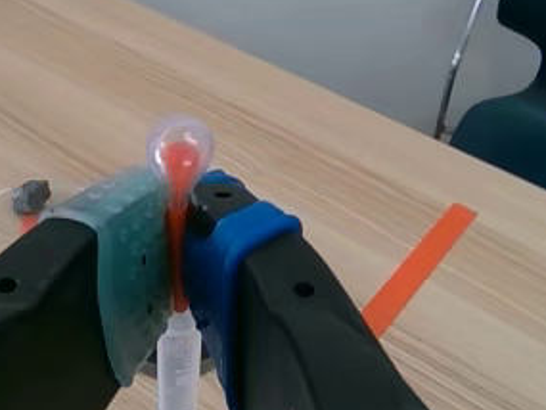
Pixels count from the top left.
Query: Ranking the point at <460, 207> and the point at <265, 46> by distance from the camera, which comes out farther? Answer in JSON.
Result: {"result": "point at <265, 46>"}
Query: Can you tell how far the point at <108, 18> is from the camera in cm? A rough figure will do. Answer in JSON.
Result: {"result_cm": 73}
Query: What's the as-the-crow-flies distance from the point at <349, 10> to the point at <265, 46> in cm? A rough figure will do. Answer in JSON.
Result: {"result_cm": 15}
